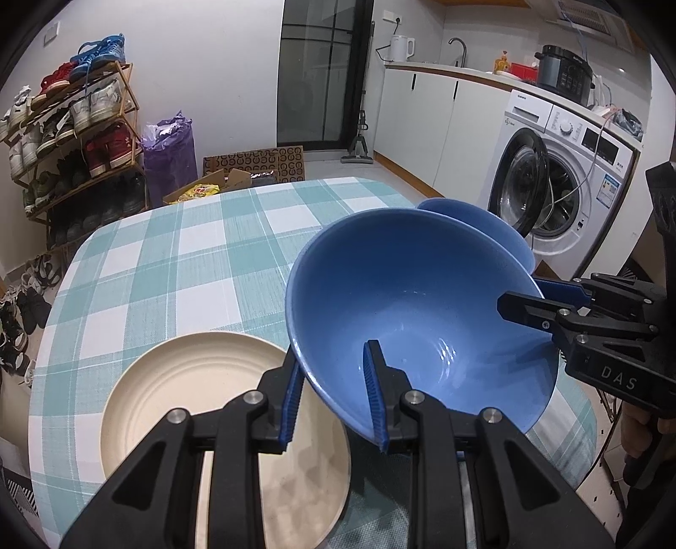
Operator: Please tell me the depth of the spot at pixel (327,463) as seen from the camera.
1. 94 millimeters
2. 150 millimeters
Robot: 2
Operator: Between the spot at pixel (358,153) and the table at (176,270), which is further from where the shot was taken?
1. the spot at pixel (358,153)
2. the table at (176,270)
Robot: 1
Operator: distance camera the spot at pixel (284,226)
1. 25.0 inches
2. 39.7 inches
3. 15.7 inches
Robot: 3
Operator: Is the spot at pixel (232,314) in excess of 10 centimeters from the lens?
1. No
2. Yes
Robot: 2
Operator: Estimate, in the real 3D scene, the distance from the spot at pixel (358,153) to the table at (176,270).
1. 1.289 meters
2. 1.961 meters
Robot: 2
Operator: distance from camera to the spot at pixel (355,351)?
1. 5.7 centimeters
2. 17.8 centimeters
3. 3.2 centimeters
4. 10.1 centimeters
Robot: 2
